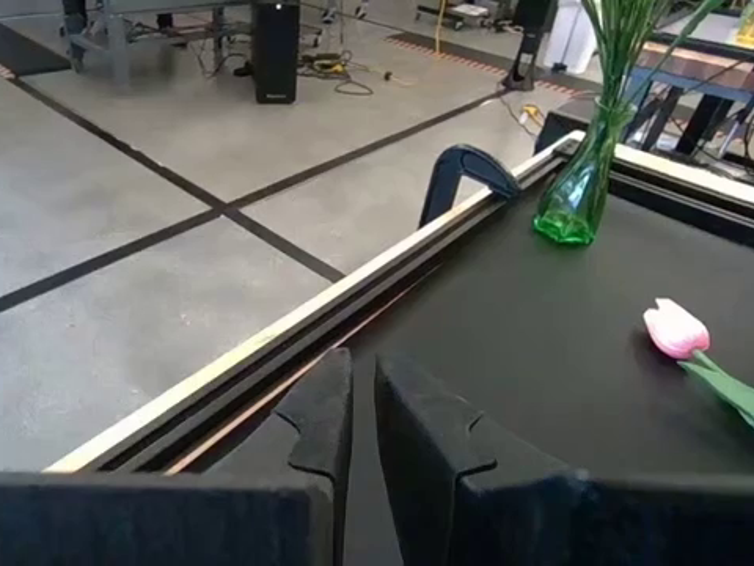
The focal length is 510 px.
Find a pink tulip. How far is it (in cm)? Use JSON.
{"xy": [679, 332], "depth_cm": 36.3}
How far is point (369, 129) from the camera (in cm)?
302.0
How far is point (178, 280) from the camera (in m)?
1.75
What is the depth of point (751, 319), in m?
0.42
